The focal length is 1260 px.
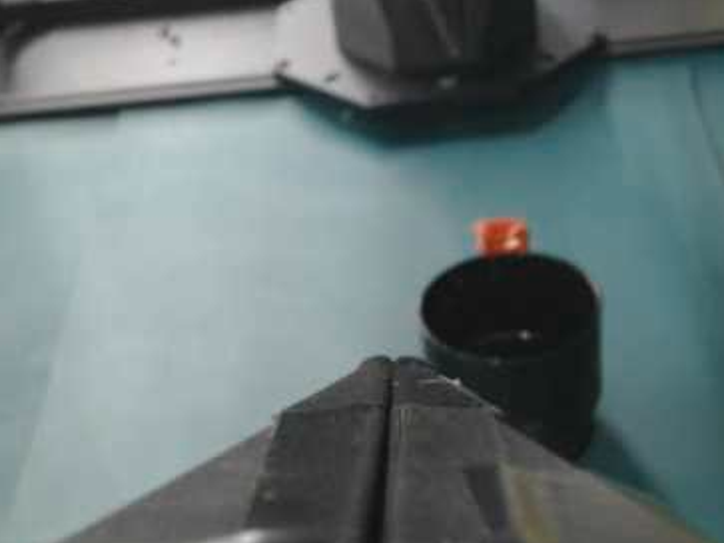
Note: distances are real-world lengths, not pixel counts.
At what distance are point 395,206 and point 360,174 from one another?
0.04 metres

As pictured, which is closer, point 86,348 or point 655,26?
point 86,348

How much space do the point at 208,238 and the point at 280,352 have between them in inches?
4.62

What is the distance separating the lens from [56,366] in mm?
604

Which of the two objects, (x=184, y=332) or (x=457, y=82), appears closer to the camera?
(x=184, y=332)

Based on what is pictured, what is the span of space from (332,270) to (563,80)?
23.7 centimetres

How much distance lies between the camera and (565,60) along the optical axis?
2.556ft

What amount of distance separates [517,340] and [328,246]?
160 mm

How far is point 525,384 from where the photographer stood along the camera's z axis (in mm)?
467

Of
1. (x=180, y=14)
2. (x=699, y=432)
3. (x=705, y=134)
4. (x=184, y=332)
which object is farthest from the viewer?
(x=180, y=14)

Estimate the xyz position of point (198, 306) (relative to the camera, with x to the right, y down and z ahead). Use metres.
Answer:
(-0.081, 0.018, 0.631)

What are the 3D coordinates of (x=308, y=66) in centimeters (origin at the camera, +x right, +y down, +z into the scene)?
(-3.3, -12.9, 81.1)

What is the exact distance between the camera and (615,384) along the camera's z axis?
538mm

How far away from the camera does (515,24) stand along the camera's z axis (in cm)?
77.3

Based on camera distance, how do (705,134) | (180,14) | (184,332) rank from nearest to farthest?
1. (184,332)
2. (705,134)
3. (180,14)

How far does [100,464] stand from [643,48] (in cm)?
45.7

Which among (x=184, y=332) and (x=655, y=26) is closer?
(x=184, y=332)

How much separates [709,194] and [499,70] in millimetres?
172

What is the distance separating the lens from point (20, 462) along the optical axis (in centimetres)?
54.8

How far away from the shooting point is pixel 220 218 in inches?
27.62

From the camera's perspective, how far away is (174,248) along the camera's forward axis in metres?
0.68

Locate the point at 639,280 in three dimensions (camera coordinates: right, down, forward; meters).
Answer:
(0.134, 0.004, 0.601)

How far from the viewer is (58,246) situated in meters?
0.70
